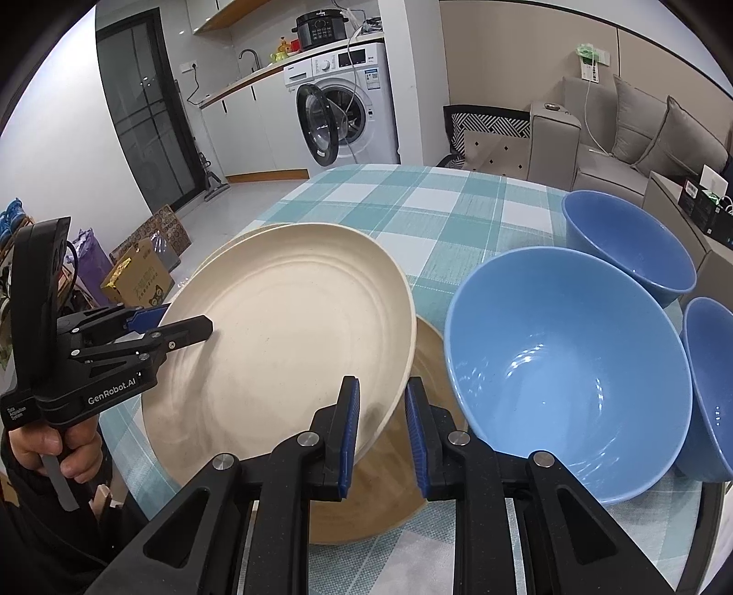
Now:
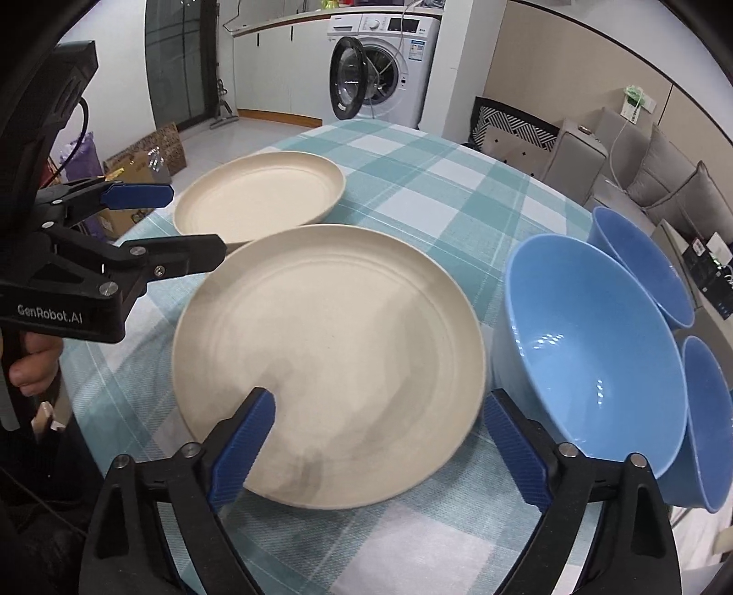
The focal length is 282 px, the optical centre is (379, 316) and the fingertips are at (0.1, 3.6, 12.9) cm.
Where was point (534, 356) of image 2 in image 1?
[522, 373]
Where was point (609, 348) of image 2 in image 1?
[601, 344]
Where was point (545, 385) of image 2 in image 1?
[538, 399]
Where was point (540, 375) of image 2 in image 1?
[531, 391]
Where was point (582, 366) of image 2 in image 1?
[578, 369]
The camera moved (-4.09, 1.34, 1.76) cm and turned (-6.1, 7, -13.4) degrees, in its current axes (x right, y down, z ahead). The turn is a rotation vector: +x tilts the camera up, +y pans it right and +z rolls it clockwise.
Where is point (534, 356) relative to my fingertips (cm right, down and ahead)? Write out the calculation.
In image 1: (522, 373)
Lens distortion: large, but it mostly cancels out here
With the camera's turn undone = (522, 373) rotated by (6.1, -7, 13.4) degrees = (467, 366)
Parallax in x = 467 - 534 = -67 px
Pixels from centre = 467 - 379 = 88 px
Depth = (focal length * move right - pixels from centre * move ahead) / parallax = (282 * (-4.09) - 88 * 1.76) / (-67) = (-1153.38 - 154.88) / (-67) = -1308.26 / (-67) = 19.5 cm
Right of the camera ≈ 12.2 cm
Down from the camera ≈ 3.1 cm
From the fingertips = (right, down, depth) - fingertips = (12.2, 3.1, 19.5) - (0.1, 3.6, 12.9) = (12.1, -0.5, 6.6) cm
Between the fingers? no
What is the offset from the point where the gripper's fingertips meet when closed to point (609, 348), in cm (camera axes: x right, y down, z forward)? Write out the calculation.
In image 1: (601, 344)
Lens distortion: too large to triangulate
Depth by eye ≈ 16.8 cm
Right of the camera ≈ 18.5 cm
Down from the camera ≈ 2.6 cm
From the fingertips = (right, down, depth) - fingertips = (18.5, 2.6, 16.8) - (0.1, 3.6, 12.9) = (18.4, -1.0, 3.9) cm
Between the fingers? no
